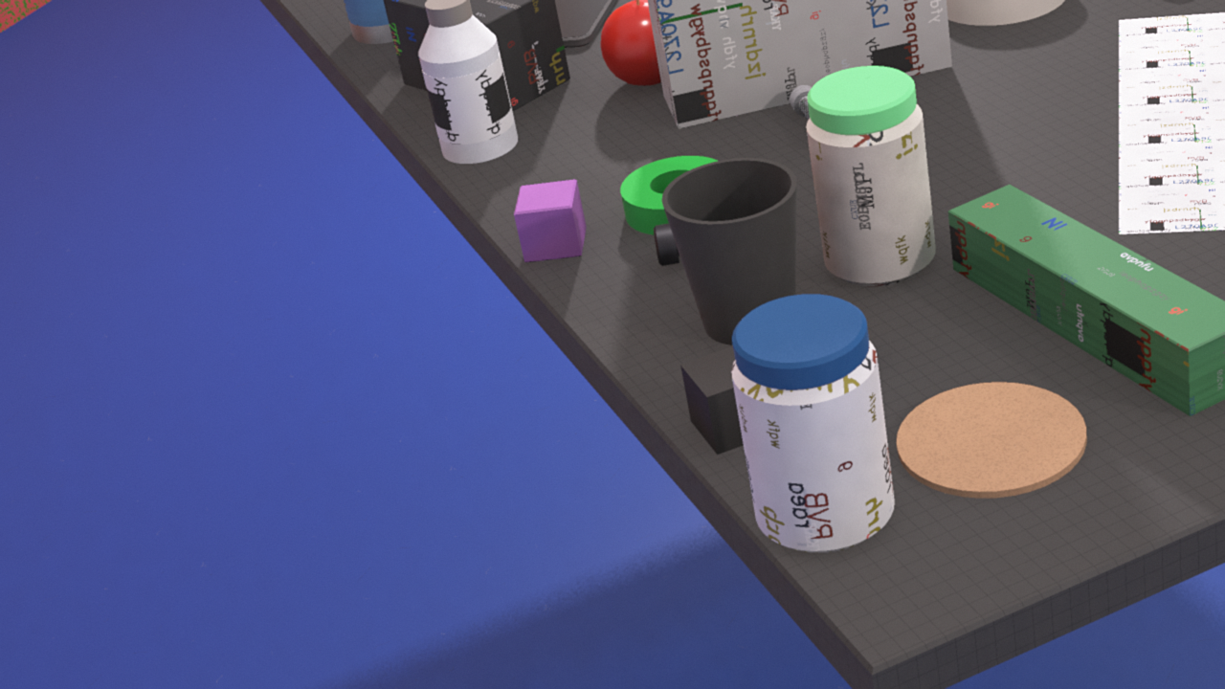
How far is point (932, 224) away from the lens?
3.730ft

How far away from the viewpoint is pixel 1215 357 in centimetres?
97.2

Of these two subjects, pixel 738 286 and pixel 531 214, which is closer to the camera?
pixel 738 286

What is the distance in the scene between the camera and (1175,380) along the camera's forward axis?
980 millimetres

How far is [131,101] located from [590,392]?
4.473 ft

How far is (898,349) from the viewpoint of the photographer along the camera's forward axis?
1.08 m

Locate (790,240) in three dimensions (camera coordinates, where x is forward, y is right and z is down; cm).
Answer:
(108.2, 9.7, -5.7)

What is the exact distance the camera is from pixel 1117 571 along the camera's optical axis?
2.958 feet

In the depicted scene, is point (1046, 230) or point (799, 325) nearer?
point (799, 325)

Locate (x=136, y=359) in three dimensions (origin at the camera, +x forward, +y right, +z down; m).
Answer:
(2.600, -0.626, 0.020)

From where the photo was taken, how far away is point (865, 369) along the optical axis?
0.90 m

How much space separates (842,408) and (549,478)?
133.2 cm

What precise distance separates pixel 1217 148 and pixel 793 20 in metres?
0.29

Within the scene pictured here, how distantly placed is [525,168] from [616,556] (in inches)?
31.67

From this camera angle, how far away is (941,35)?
1.35m

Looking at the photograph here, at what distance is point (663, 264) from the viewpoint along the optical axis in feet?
3.91

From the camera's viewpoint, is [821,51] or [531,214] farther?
[821,51]
